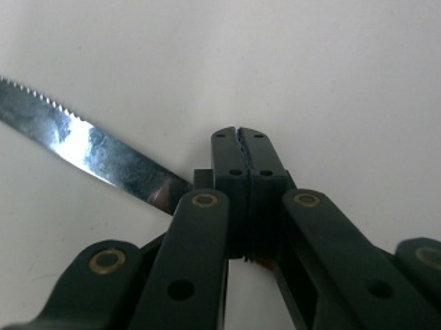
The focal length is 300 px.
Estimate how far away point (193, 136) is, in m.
0.109
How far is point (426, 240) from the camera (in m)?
0.062
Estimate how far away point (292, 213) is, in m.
0.070
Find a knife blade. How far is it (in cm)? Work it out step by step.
Location: (68, 142)
Opposite edges: (45, 147), (67, 110)
Apparent size = √((67 − 45)² + (147 − 110)²) = 43 px
Actual size ≈ 1.5 cm
Depth = focal length × actual size / apparent size = 300 × 1.5 / 43 = 10.5 cm
